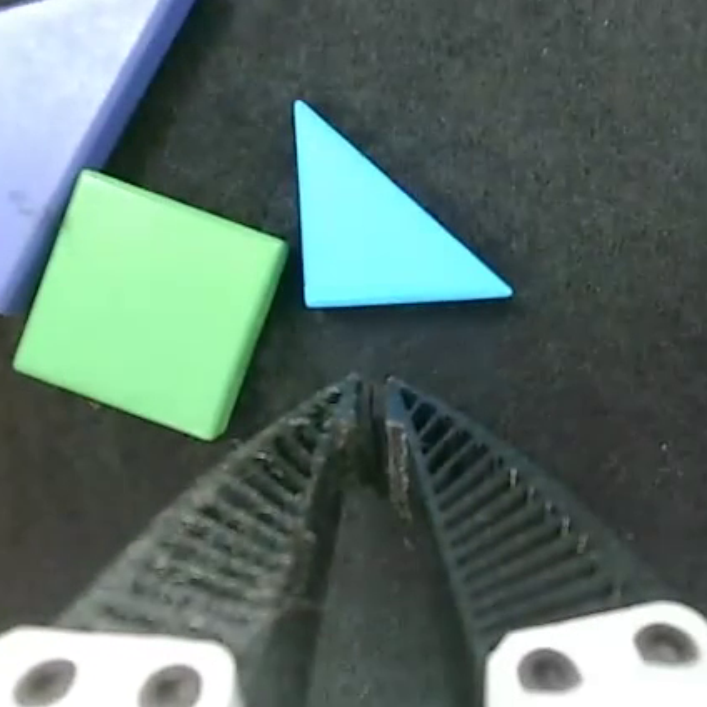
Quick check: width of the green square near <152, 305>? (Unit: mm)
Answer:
about 38 mm
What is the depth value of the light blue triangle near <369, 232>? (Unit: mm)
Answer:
about 128 mm
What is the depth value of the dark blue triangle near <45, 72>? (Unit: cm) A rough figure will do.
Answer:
about 13 cm
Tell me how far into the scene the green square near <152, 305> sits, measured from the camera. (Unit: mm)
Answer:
about 131 mm
